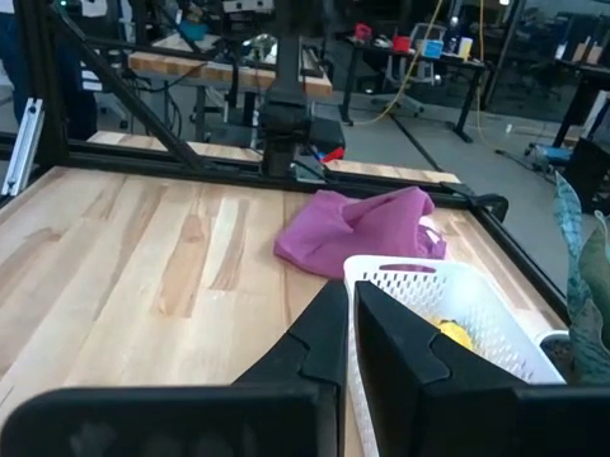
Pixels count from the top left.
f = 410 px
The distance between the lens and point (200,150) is 32.5 inches.
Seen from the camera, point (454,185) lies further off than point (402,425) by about 31.1 inches.
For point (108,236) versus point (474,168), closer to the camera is point (108,236).
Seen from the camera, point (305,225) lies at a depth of 24.6 inches.
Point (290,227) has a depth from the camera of 24.2 inches.
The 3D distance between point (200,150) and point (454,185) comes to 20.8 inches.
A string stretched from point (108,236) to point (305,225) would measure 10.7 inches.
